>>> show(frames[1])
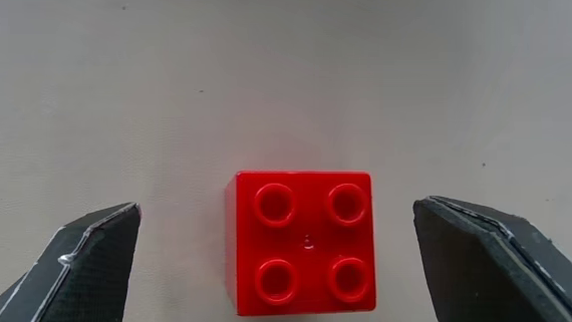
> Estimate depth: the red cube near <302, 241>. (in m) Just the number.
0.099
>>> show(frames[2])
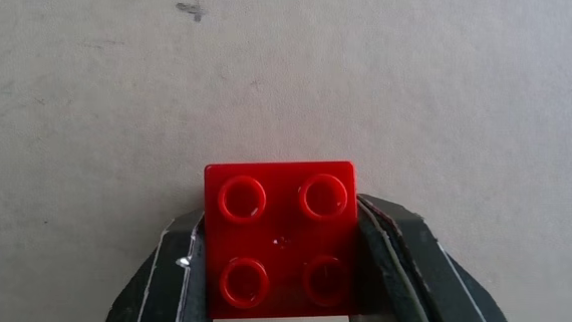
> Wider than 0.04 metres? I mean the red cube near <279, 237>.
no
